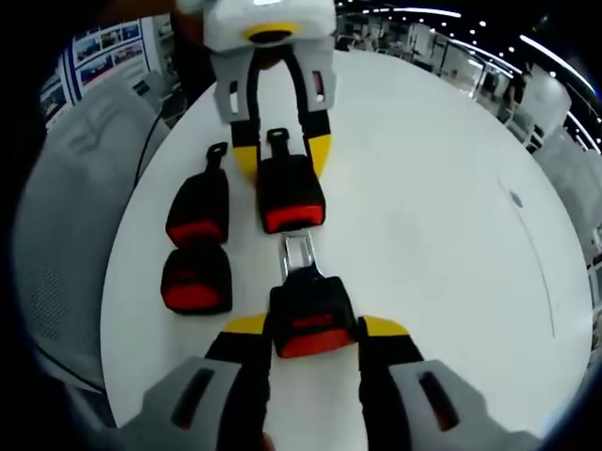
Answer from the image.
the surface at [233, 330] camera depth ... 3.3 inches
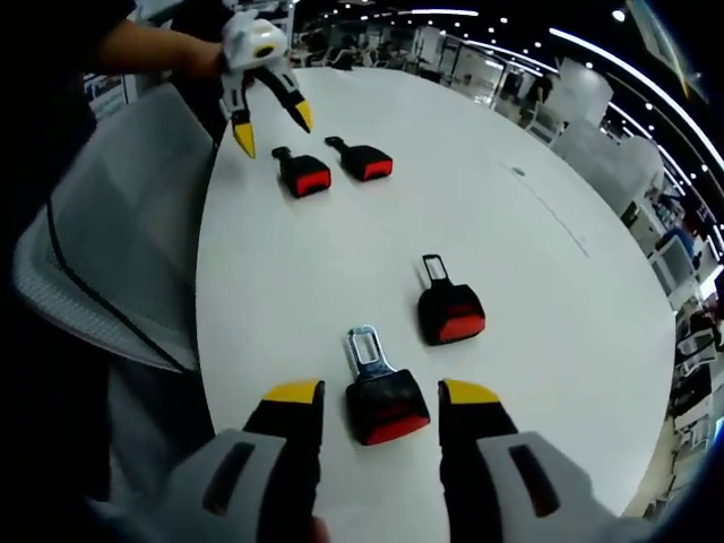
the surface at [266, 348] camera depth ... 6.8 inches
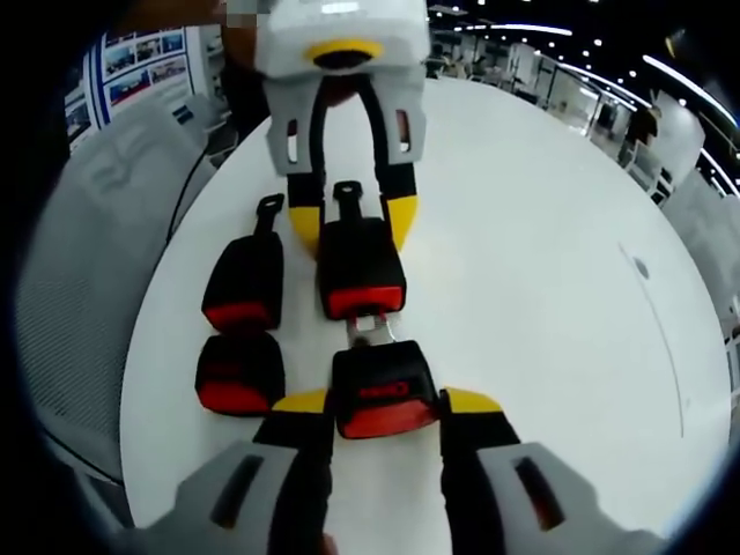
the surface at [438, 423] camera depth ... 4.7 inches
